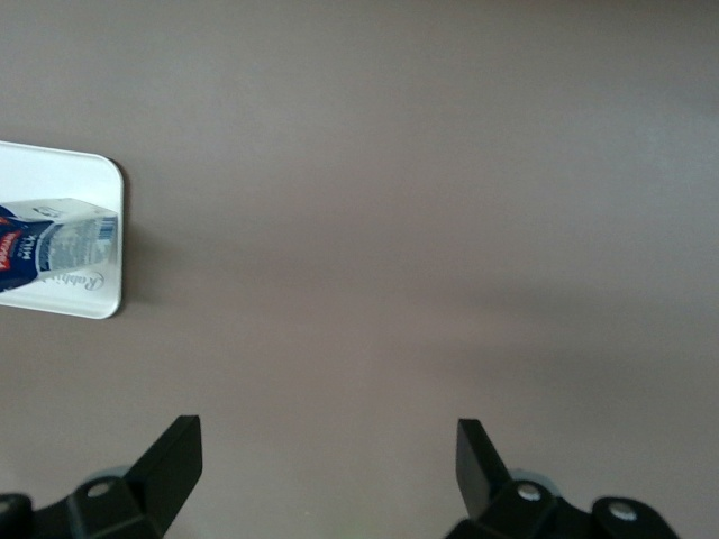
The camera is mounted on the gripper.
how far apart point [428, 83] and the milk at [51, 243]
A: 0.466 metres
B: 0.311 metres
A
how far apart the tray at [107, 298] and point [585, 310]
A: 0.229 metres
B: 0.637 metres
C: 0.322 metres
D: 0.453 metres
B
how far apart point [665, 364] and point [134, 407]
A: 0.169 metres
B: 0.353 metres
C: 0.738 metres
C
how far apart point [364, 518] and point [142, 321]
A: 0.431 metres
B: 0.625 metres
A
